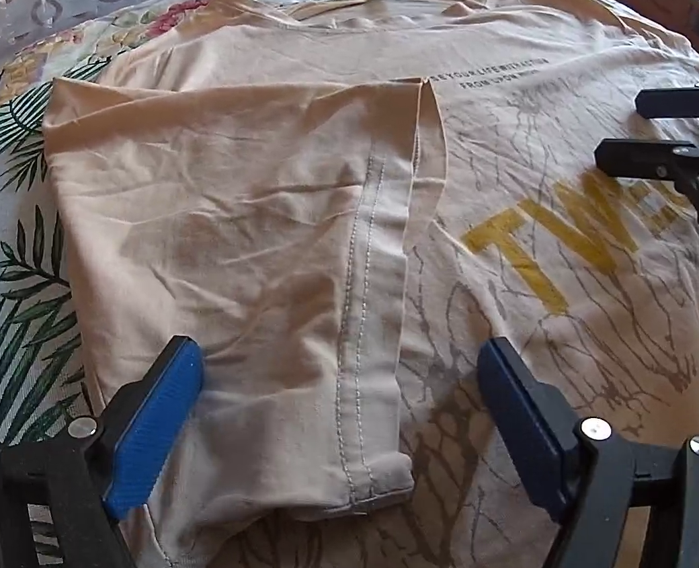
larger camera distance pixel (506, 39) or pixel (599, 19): pixel (599, 19)
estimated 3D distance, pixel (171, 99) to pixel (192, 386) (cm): 13.7
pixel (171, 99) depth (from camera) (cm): 16.8
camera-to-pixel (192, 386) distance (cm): 10.3
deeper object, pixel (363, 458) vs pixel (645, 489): pixel (363, 458)
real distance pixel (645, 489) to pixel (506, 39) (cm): 26.8
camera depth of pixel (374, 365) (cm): 11.3
